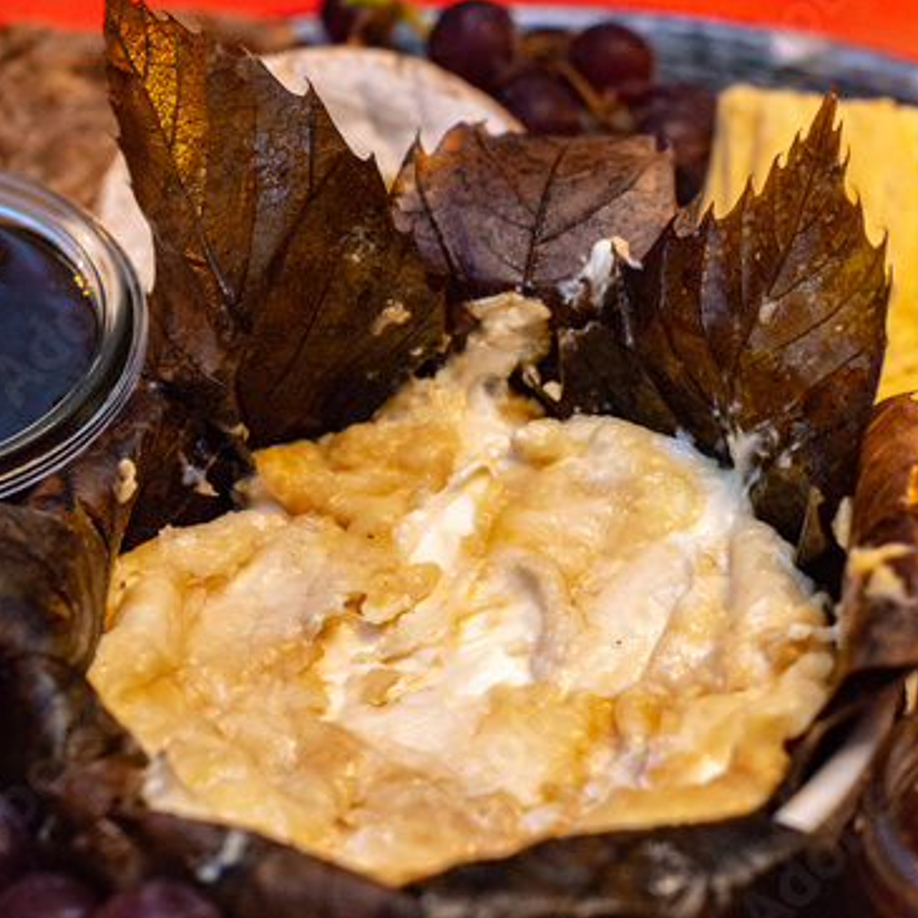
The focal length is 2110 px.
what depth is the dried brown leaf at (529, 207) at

33.8 cm

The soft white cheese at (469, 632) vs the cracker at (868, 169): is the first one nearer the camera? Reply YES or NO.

YES

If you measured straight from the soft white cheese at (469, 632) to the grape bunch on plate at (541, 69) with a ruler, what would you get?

16.4 cm

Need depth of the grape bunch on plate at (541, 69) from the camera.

42.8 cm

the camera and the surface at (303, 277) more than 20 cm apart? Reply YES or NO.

YES

